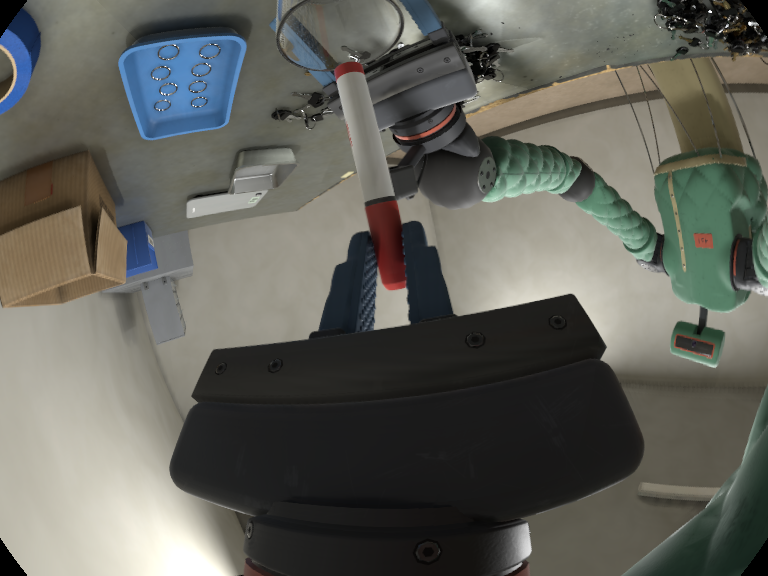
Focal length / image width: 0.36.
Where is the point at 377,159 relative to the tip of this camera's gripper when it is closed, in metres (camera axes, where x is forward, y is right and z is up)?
(-0.018, -0.006, 0.041)

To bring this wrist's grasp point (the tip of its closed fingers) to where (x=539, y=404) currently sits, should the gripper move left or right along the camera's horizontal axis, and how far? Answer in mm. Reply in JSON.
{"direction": "right", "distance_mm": 25}

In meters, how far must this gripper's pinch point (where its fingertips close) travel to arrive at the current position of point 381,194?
0.027

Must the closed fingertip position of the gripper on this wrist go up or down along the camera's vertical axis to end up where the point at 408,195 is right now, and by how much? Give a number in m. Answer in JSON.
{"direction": "up", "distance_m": 0.040}

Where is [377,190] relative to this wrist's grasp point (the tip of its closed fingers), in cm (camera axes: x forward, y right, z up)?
(-1.5, -0.6, 2.5)

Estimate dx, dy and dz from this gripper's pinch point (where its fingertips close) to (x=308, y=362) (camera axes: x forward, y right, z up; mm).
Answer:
(-85, -22, -44)

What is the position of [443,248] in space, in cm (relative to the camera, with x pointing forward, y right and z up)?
(340.1, 74.9, 49.8)

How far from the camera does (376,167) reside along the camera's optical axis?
133 millimetres

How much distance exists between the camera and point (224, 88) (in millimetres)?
216

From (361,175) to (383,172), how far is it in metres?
0.012

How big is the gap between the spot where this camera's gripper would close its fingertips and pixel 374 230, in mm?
13

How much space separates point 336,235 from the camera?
8.222 ft

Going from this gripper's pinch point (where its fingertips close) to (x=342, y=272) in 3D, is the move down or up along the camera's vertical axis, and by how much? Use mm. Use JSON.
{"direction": "down", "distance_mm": 19}

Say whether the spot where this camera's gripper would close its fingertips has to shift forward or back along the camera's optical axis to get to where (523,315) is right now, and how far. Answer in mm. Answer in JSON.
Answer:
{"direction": "back", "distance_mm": 90}

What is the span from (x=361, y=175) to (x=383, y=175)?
0.038ft

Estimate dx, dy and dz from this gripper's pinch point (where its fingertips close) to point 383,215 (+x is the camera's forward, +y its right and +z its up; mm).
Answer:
(-13, -3, 12)

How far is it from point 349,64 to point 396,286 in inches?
5.15

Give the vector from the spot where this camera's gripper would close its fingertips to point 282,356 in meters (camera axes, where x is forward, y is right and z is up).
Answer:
(-0.081, -0.030, -0.044)

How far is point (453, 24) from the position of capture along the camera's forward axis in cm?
19.3

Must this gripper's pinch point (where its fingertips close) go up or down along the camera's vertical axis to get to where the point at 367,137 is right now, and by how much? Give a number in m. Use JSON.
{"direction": "up", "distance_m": 0.053}
